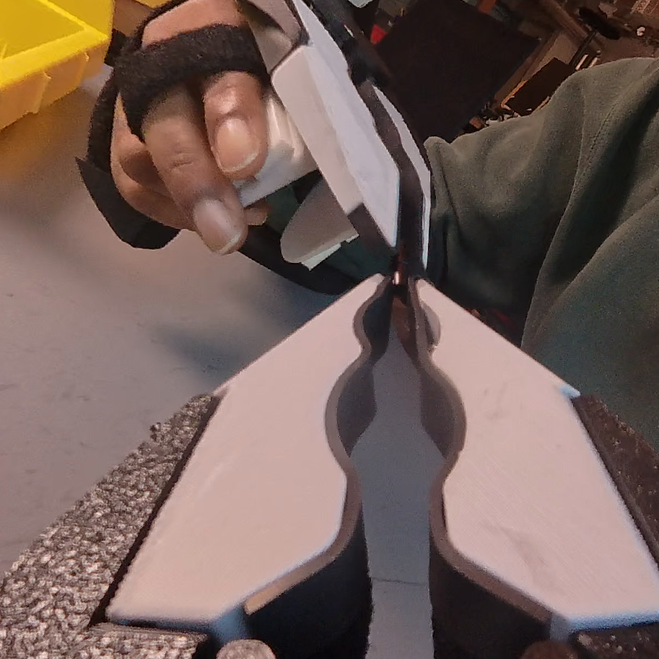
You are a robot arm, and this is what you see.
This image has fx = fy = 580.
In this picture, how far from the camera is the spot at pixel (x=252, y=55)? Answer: 179 millimetres
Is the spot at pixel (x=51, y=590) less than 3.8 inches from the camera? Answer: yes
